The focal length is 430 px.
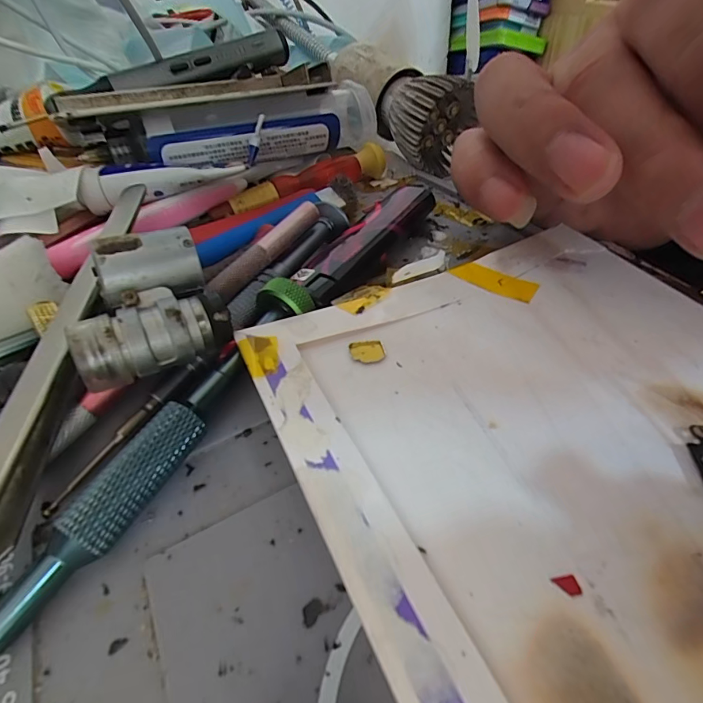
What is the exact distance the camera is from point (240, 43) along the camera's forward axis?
0.224 meters

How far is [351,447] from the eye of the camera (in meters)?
0.088

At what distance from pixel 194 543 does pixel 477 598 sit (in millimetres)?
58

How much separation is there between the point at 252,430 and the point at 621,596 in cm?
8.4

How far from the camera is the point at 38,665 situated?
0.252 ft

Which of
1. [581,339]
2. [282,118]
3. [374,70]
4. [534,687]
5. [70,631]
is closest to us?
[534,687]

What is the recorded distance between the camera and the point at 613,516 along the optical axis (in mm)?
79

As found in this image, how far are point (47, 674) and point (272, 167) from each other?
204 mm

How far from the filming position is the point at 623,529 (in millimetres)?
77

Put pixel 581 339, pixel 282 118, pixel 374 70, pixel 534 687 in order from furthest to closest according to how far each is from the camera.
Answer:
pixel 374 70 > pixel 282 118 > pixel 581 339 > pixel 534 687

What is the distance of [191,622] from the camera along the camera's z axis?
80 millimetres

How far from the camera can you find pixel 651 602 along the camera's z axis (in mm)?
68

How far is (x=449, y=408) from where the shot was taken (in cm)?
10.0

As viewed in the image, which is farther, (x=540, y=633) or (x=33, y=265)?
(x=33, y=265)

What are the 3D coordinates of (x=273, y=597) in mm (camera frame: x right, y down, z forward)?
(-15, 47, 82)

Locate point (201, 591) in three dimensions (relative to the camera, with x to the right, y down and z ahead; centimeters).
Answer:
(-2.9, 4.7, 8.4)

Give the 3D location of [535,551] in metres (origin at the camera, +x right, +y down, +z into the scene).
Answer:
(0.032, 0.035, 0.075)

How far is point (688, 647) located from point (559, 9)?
0.965 meters

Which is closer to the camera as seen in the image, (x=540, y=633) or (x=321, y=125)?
(x=540, y=633)

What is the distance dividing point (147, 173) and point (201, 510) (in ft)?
0.445

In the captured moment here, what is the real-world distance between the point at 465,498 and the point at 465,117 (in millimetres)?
210

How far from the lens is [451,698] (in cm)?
5.8

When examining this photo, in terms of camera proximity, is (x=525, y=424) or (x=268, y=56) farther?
(x=268, y=56)
